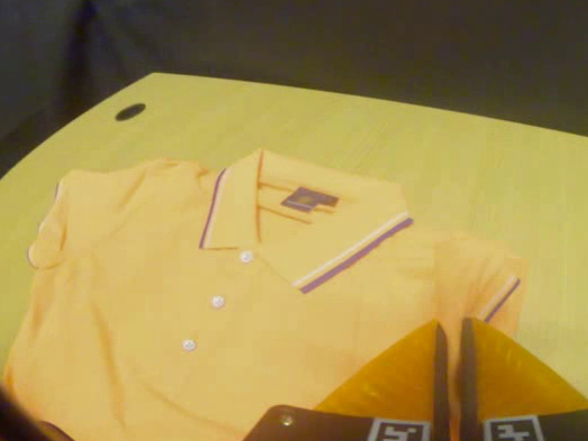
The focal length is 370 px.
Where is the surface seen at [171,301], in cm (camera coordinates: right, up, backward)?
(-9.3, -6.5, -24.2)

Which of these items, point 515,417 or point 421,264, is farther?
point 421,264

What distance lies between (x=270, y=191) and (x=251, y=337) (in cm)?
14.7

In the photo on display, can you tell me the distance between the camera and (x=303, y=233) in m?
0.266

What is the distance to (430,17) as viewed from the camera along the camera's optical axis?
30.5 centimetres

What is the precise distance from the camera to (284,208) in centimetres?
29.2

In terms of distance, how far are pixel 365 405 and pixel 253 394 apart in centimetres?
11.7

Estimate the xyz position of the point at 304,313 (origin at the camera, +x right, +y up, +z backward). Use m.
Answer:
(0.003, -0.064, -0.216)

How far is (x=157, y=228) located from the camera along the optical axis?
0.288 metres

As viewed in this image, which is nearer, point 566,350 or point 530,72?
point 566,350

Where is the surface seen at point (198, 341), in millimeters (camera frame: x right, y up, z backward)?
(-69, -86, -215)

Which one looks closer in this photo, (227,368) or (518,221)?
(227,368)

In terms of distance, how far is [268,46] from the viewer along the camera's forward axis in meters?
0.455

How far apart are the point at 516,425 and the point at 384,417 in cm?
3.4

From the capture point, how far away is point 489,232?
0.745 feet

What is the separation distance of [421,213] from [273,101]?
28.2 centimetres

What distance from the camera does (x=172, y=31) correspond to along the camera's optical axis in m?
0.547

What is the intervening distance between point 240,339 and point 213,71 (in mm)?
495

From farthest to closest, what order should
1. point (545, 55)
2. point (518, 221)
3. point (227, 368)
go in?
point (545, 55) > point (518, 221) > point (227, 368)

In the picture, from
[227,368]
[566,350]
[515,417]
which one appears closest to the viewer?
[515,417]

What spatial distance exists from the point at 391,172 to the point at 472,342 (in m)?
0.214

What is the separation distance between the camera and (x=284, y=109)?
1.398ft

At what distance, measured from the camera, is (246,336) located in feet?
0.696
